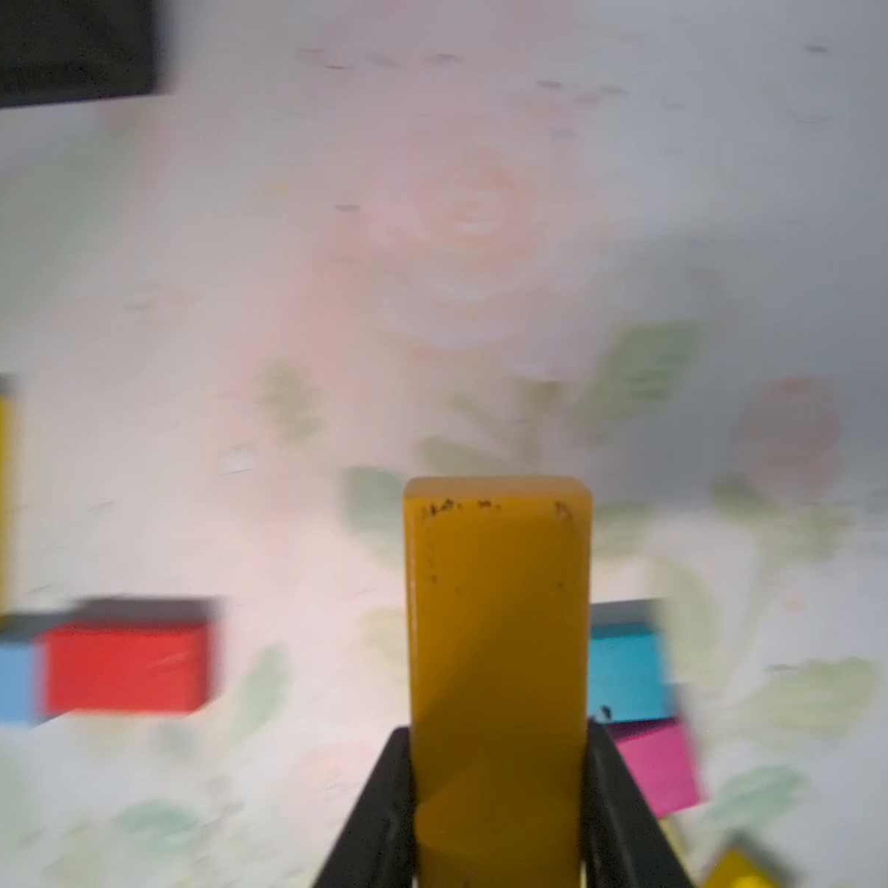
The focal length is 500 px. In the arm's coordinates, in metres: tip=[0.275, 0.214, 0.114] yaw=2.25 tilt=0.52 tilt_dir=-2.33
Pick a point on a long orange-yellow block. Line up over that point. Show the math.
Long orange-yellow block: pixel (499, 615)
Where the gripper would land: (484, 740)
Offset right in the picture: about 0.004 m
Offset up in the picture: about 0.027 m
Picture right, in the arm's axes = (cos(yaw), sin(yaw)) = (cos(2.25), sin(2.25)) = (-0.628, 0.778)
Picture up, in the arm's axes = (-sin(yaw), cos(yaw)) = (-0.778, -0.628)
Move = offset right * picture right + offset up * picture up = 0.004 * (-0.628, 0.778) + 0.027 * (-0.778, -0.628) = (-0.024, -0.014) m
Goal = tip + move = (0.275, 0.214) + (-0.024, -0.014) = (0.251, 0.200) m
Length of the move = sqrt((-0.024)^2 + (-0.014)^2) = 0.028 m
Lined up before the move (within 0.02 m)? 0.028 >= 0.02, so no
